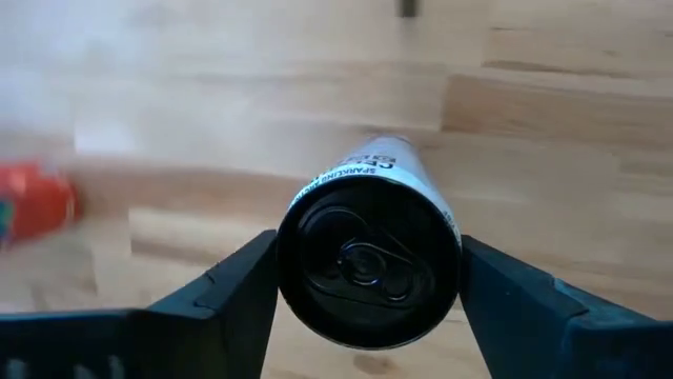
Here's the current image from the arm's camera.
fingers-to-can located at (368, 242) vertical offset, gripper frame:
0.8 cm up
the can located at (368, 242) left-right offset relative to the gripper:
0.3 cm left
